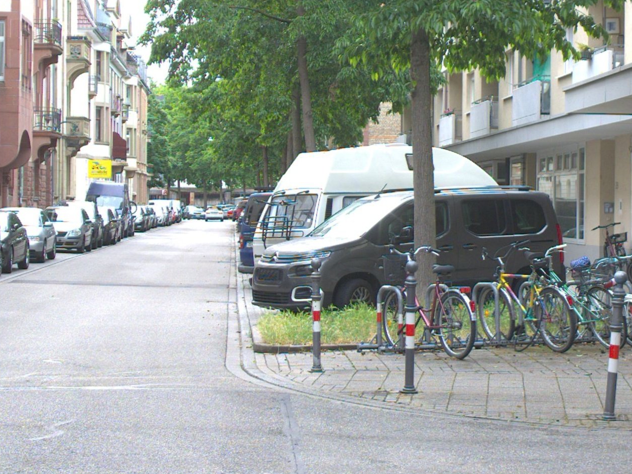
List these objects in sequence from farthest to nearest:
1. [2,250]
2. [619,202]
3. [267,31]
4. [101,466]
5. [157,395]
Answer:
[267,31], [619,202], [2,250], [157,395], [101,466]

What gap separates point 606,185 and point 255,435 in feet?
94.7

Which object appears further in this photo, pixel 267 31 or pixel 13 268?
pixel 267 31

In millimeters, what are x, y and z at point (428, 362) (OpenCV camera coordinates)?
(1065, 1175, 16252)

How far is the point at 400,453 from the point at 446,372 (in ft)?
17.1

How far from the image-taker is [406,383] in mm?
14552

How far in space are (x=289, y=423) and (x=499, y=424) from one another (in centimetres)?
156

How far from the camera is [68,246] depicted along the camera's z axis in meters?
48.0

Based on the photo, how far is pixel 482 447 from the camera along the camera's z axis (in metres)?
10.7

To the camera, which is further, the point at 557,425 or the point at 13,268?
the point at 13,268

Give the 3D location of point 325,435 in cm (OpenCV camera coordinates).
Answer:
(6, 126, 1106)

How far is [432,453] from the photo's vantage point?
33.8 ft

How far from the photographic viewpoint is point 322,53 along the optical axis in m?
42.4

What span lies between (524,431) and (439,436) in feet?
2.62

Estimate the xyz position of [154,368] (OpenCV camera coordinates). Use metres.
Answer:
(-1.49, 1.20, 15.90)

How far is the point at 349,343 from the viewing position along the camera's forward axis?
59.6 ft

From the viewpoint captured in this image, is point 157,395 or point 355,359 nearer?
point 157,395

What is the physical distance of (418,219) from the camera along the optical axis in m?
22.8

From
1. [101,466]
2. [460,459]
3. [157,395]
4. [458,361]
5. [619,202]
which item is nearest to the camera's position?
[101,466]

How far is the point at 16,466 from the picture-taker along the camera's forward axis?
945cm

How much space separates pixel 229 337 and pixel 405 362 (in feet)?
14.0

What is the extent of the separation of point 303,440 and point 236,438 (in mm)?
426

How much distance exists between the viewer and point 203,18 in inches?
1618
